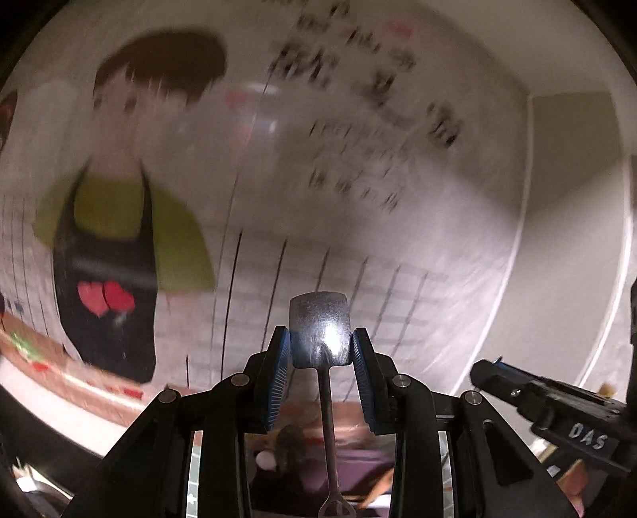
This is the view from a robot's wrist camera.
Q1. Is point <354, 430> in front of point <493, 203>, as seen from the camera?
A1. No.

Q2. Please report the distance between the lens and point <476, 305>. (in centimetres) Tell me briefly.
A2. Estimated at 30.8 cm.

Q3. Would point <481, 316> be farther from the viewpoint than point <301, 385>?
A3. Yes.

